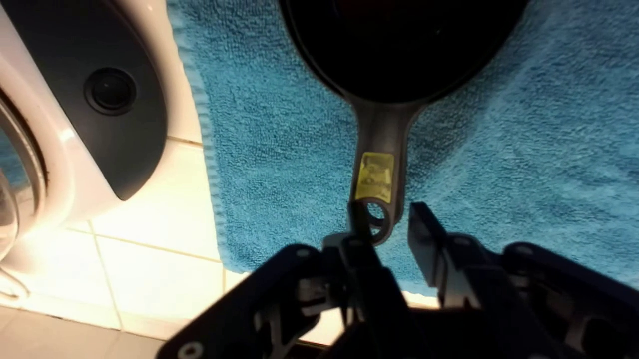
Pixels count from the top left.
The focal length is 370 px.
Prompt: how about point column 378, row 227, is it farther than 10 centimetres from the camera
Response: Yes.

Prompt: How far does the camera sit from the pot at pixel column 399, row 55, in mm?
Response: 169 millimetres.

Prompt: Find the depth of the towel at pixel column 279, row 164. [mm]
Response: 225 millimetres.

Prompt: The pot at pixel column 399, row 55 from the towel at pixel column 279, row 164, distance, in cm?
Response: 9.6 centimetres.

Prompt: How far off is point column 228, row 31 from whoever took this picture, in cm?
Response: 18.2 centimetres.

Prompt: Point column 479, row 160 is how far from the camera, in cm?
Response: 20.6 centimetres.

